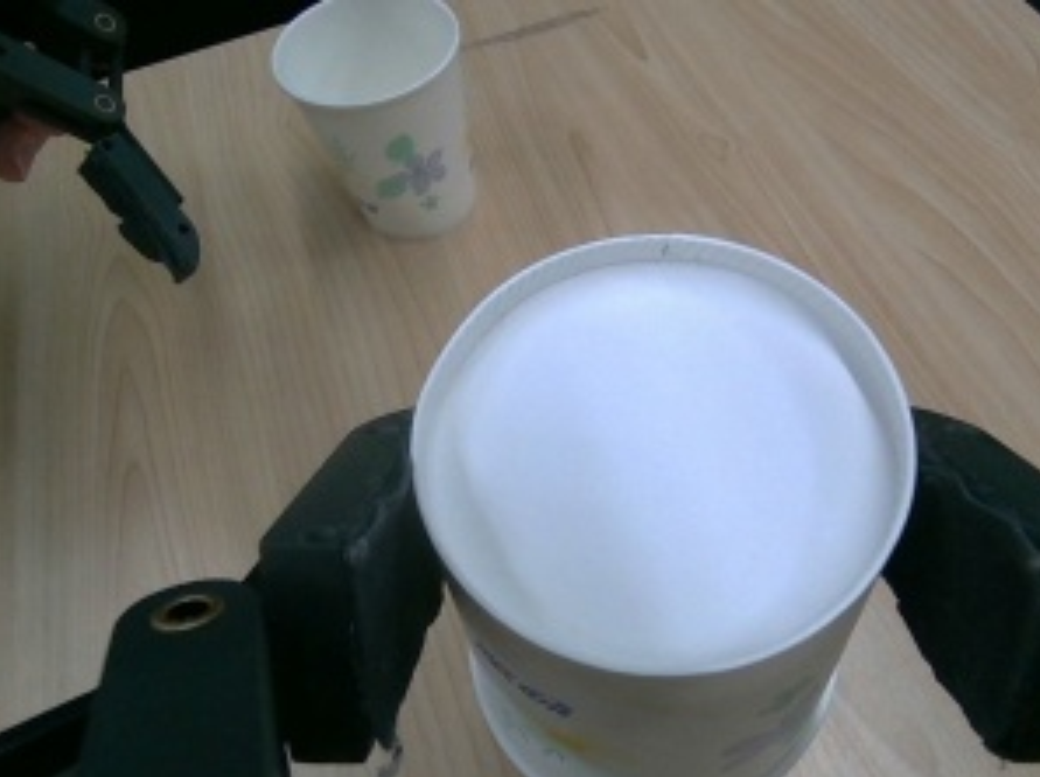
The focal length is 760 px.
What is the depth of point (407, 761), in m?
0.24
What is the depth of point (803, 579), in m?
0.08
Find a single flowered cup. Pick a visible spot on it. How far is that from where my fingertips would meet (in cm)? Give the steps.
Where the fingertips would meet: at (657, 463), depth ~ 11.2 cm
Single flowered cup: at (376, 110), depth ~ 27.4 cm
Forward = object depth - fingertip depth = 27.4 - 11.2 = 16.2 cm
Right of the fingertips ~ -8.9 cm
Down from the fingertips ~ -11.8 cm
Straight-line distance = sqrt(forward**2 + right**2 + down**2) = sqrt(16.2**2 + (-8.9)**2 + (-11.8)**2) = 21.9 cm
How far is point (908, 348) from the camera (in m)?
0.29
